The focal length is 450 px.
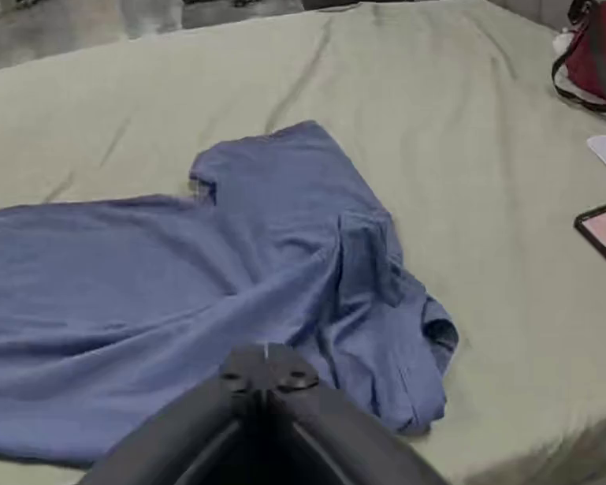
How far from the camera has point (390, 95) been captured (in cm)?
63.5

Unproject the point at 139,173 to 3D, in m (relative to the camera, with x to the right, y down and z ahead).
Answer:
(-0.203, -0.083, 0.527)

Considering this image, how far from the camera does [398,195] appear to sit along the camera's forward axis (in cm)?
45.3

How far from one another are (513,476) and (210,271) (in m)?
0.284

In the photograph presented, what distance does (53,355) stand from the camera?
321 millimetres

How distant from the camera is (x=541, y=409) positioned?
0.269m

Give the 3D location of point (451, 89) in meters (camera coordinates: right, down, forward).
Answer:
(0.232, -0.226, 0.632)

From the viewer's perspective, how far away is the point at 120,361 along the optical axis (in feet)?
1.005

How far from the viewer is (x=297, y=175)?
47.4cm

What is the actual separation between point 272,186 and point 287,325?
0.193 m

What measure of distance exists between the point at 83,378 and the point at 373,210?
29.4 cm

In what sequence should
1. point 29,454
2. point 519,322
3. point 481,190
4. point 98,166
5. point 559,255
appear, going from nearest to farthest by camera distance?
point 29,454, point 519,322, point 559,255, point 481,190, point 98,166

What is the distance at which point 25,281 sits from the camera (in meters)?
0.380

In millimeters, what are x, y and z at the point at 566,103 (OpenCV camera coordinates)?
(399, -189, 574)

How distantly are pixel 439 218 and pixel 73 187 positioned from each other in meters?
0.434

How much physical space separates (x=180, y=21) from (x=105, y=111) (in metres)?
2.920

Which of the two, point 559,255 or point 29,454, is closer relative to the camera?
point 29,454

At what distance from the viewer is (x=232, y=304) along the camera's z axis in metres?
0.315

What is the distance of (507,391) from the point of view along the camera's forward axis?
0.283 metres

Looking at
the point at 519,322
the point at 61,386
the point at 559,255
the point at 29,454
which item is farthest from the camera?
the point at 559,255

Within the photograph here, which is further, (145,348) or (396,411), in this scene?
(145,348)

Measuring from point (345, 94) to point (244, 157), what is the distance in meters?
0.234
